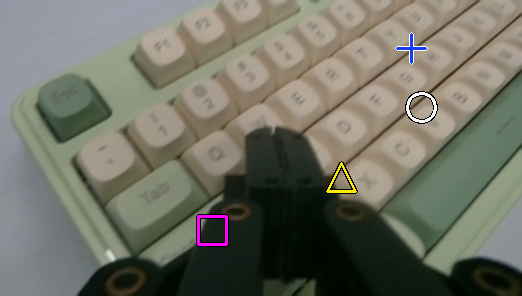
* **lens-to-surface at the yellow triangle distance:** 11.7 centimeters
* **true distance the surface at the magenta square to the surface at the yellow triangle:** 6.3 centimeters
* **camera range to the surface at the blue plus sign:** 15.5 centimeters
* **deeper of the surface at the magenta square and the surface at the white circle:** the surface at the white circle
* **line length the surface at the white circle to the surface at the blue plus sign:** 3.4 centimeters
